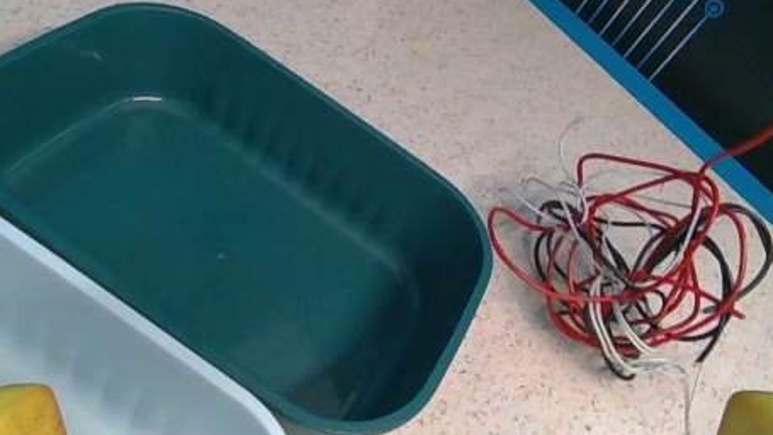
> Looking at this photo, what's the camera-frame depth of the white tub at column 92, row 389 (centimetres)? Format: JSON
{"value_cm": 27.4}
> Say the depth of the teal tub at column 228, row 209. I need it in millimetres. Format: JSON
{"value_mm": 371}
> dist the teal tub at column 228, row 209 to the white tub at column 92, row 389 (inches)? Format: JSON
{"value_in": 4.9}
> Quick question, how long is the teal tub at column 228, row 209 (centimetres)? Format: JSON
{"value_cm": 24.4}
